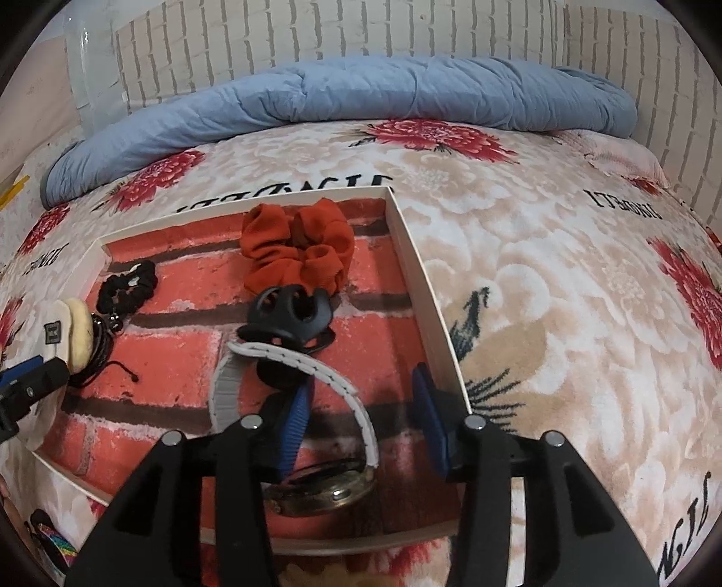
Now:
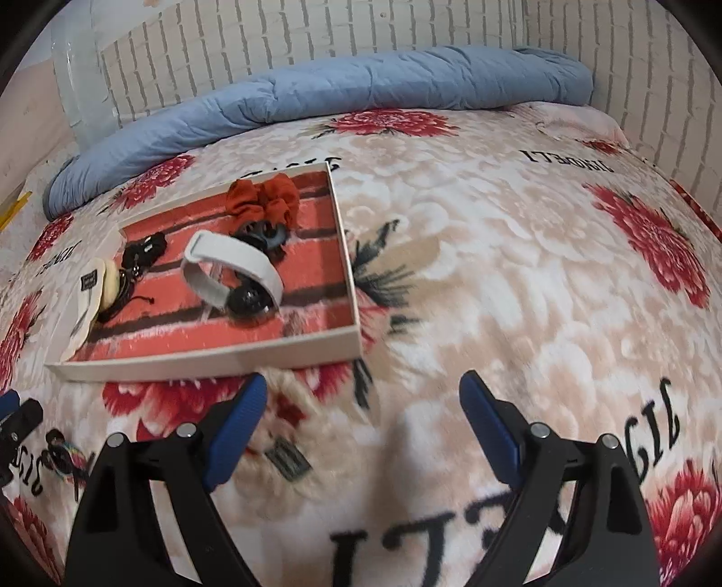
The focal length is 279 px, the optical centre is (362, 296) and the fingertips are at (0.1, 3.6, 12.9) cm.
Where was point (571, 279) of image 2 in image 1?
[659, 378]
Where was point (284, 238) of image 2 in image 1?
[332, 312]
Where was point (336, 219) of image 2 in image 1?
[412, 283]
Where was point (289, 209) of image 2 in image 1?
[342, 264]
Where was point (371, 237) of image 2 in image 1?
[458, 316]
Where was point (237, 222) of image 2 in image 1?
[258, 271]
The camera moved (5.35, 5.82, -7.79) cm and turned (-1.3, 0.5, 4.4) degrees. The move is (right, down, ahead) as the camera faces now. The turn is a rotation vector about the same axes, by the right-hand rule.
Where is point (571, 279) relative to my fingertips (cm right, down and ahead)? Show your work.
Same point in image 1: (659, 378)
Lens distortion: too large to triangulate
Estimated depth ≈ 19.3 cm
Right of the camera ≈ 18.3 cm
Down from the camera ≈ -1.4 cm
From the fingertips = (right, down, depth) − fingertips = (18.3, -1.4, 19.3) − (0.1, 3.6, 12.9) = (18.2, -5.0, 6.4) cm
Would closing now pinch that exact spot? no
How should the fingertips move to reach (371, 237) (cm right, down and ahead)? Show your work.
Same point in image 1: (458, 316)
Lens distortion: small
Corrected for the turn = (458, 316) rotated by (1.3, -0.5, -4.4) degrees = (456, 302)
Parallax in x = 456 − 371 = 85 px
Pixels from centre = 456 − 362 = 94 px
Depth = (focal length × move right − pixels from centre × move ahead) / parallax = (279 × 5.35 − 94 × (-7.79)) / 85 = (1492.65 − (-732.26)) / 85 = 2224.91 / 85 = 26.2 cm
Right of the camera = (x − centre x) × depth / focal length = (371 − 362) × 26.2 / 279 = 0.8 cm
Down from the camera = (y − centre y) × depth / focal length = (237 − 296) × 26.2 / 279 = -5.5 cm
From the fingertips = (right, down, depth) − fingertips = (0.8, -5.5, 26.2) − (0.1, 3.6, 12.9) = (0.7, -9.1, 13.3) cm
Would closing now pinch that exact spot? no
